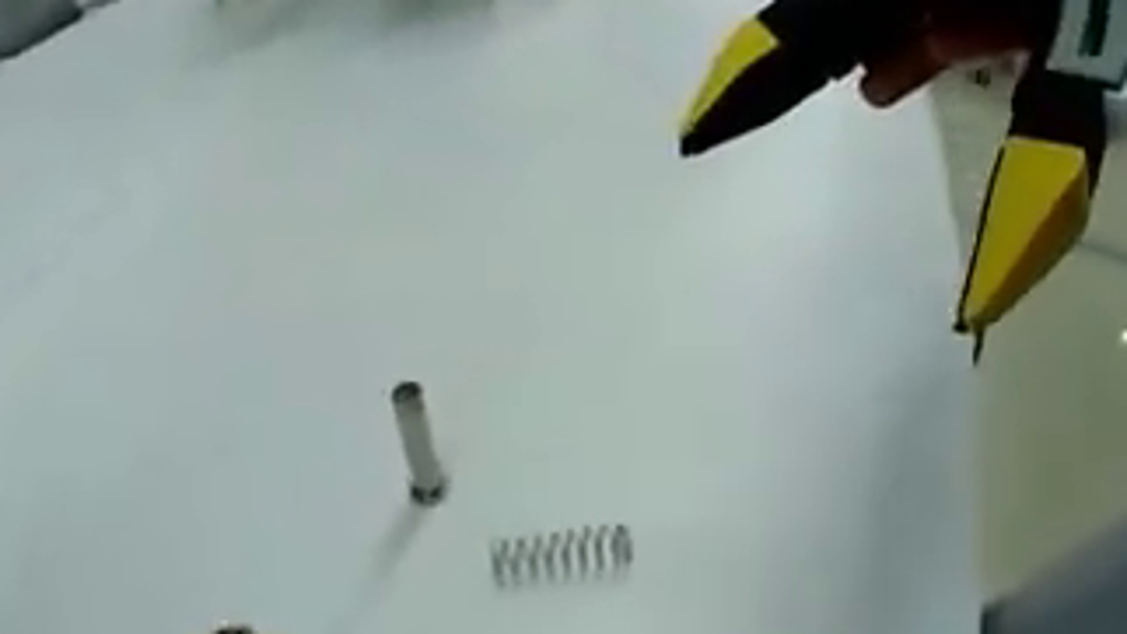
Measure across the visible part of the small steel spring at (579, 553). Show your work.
Physical size ≈ 5.3 cm
Opposite edges: (490, 561), (630, 550)
Size in pixels = √((630 - 490)² + (561 - 550)²) = 140 px
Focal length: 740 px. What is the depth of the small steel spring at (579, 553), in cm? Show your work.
Depth = focal length · physical size / size in pixels = 740 · 5.3 / 140 = 28.0 cm
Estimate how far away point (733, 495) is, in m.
0.29
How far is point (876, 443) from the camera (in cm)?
30.5
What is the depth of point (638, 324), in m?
0.37
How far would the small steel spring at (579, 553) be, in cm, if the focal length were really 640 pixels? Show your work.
Depth = focal length · physical size / size in pixels = 640 · 5.3 / 140 = 24.2 cm
